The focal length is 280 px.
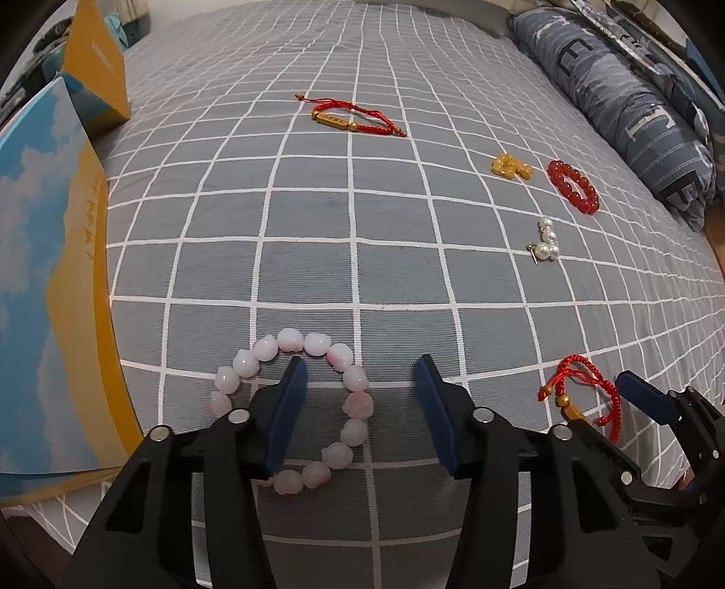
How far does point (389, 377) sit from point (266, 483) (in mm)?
71

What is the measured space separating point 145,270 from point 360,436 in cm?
14.5

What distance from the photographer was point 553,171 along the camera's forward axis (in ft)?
0.694

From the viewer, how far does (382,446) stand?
103 mm

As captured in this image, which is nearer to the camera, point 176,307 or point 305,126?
point 176,307

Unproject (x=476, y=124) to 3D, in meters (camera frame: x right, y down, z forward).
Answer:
(0.125, -0.185, 0.238)

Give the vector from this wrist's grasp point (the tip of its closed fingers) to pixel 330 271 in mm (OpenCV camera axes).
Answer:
(-14, -47, 5)

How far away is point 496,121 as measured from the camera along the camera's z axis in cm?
25.6

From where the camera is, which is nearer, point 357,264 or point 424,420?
point 424,420

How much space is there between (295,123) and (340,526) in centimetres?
26.5

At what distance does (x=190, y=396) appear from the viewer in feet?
0.343

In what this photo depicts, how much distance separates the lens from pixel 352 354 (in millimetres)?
117

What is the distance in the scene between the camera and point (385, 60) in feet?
1.085

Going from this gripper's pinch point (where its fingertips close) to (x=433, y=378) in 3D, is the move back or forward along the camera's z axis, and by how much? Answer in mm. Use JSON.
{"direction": "back", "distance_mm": 33}

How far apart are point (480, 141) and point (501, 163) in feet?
0.133

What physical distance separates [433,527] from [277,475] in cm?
7.0

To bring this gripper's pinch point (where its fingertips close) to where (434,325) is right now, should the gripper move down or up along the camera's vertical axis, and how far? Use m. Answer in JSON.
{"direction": "up", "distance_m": 0.021}

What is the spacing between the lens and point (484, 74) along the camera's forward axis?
39.5 centimetres

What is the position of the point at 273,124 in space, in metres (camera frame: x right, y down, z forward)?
(-0.072, -0.144, 0.192)

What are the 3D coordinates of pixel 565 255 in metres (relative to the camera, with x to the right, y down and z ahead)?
(0.153, -0.031, 0.165)

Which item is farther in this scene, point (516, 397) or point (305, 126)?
point (305, 126)

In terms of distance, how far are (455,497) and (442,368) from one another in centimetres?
6.1

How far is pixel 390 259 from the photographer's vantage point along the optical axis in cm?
14.2

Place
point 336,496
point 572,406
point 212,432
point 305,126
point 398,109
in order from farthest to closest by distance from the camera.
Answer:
point 398,109, point 305,126, point 572,406, point 336,496, point 212,432

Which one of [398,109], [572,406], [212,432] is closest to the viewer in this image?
[212,432]

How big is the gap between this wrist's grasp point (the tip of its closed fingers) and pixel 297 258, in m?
0.063

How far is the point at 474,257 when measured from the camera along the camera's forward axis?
0.150 meters
